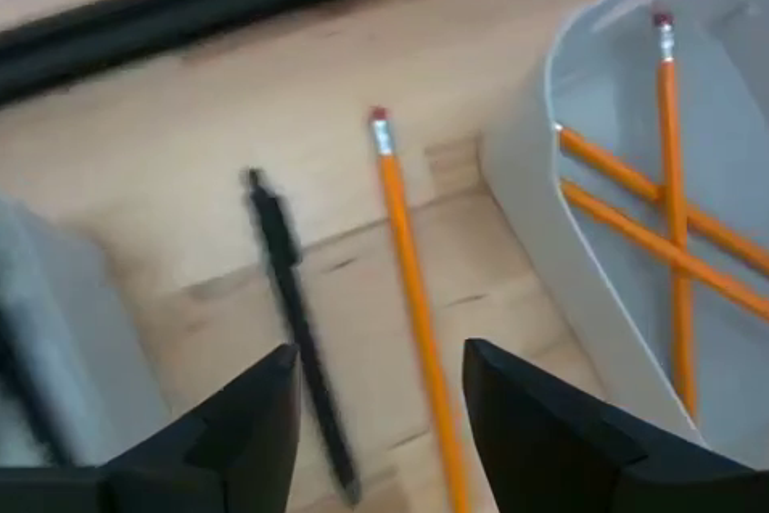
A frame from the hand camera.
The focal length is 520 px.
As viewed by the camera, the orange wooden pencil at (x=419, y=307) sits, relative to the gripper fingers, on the right.
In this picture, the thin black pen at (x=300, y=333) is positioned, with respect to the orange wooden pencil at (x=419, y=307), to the left.
